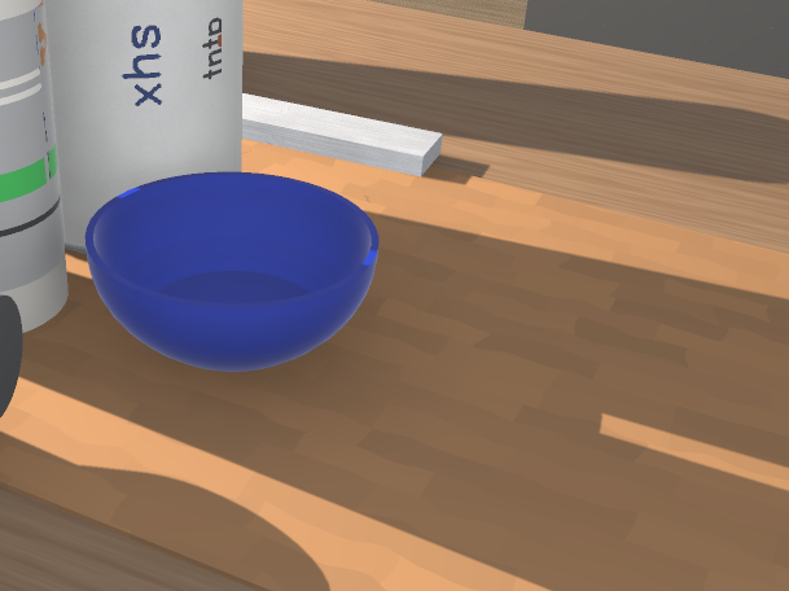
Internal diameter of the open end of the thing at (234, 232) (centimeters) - 7.7 cm
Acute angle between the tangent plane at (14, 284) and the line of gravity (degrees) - 1 degree
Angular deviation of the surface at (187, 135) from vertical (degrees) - 0 degrees
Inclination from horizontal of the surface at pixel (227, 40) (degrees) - 90 degrees
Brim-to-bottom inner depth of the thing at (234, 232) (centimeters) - 2.7 cm
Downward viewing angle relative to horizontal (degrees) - 30 degrees
